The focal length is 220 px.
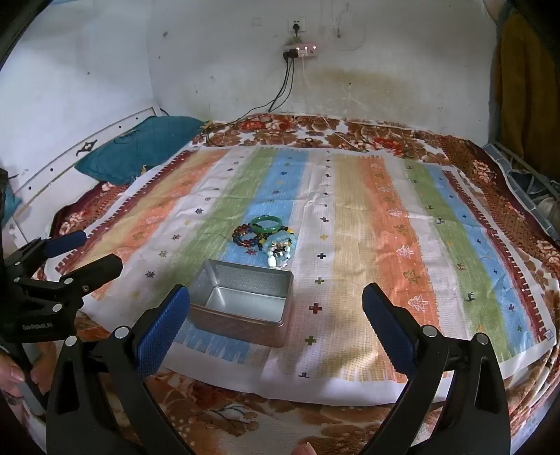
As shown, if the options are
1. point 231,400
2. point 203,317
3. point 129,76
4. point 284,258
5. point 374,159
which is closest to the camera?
point 231,400

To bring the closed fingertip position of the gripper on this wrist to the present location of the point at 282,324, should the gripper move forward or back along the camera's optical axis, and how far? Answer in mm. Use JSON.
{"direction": "forward", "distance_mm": 110}

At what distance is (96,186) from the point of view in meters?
0.706

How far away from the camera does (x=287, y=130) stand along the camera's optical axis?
0.994m

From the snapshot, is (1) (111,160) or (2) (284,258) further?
(1) (111,160)

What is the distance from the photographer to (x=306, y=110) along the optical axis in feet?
3.292

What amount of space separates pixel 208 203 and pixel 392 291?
49.8cm

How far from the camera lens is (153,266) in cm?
39.0

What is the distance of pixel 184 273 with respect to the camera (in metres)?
0.380

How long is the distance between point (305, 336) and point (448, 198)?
0.660 meters

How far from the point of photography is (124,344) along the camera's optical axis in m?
0.056

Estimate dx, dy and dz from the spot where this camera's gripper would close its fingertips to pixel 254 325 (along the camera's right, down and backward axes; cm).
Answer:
(-3.2, 8.1, -11.4)

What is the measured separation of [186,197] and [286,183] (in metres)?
0.304

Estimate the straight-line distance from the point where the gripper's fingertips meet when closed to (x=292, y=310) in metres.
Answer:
0.209

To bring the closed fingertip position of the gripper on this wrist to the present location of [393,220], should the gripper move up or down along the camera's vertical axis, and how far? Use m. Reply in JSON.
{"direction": "up", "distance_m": 0.058}

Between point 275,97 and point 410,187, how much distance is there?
2.679ft

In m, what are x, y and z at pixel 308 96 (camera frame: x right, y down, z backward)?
(0.148, -0.681, -0.950)

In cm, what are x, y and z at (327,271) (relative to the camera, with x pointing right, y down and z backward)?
(8.6, 7.5, -37.5)

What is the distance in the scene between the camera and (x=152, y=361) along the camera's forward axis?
0.204 feet

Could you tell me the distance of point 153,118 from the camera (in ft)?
3.328

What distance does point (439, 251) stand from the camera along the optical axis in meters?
0.390

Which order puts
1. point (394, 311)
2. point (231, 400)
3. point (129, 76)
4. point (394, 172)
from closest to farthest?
point (394, 311) < point (231, 400) < point (394, 172) < point (129, 76)

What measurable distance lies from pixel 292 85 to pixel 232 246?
3.040 ft

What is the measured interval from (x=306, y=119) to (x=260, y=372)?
1.081 m

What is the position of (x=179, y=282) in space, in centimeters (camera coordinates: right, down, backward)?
(-18.7, 9.9, -36.3)

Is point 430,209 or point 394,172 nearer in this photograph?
point 430,209
